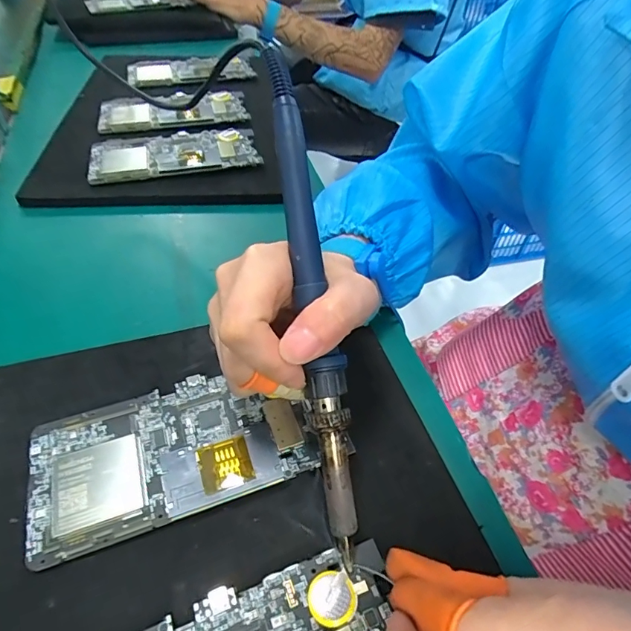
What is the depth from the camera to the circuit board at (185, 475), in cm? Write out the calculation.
Edge pixels: (25, 539), (315, 435)
Actual size across the view ≈ 16.1 cm
Size in pixels = sqrt((315 - 25)^2 + (539 - 435)^2) = 308 px
Focal length ≈ 440 px
Distance from the camera = focal length * actual size / size in pixels = 440 * 16.1 / 308 = 23.0 cm
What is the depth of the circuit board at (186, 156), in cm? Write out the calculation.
Edge pixels: (88, 167), (255, 147)
Actual size across the view ≈ 16.2 cm
Size in pixels = sqrt((255 - 88)^2 + (167 - 147)^2) = 168 px
Distance from the camera = focal length * actual size / size in pixels = 440 * 16.2 / 168 = 42.4 cm
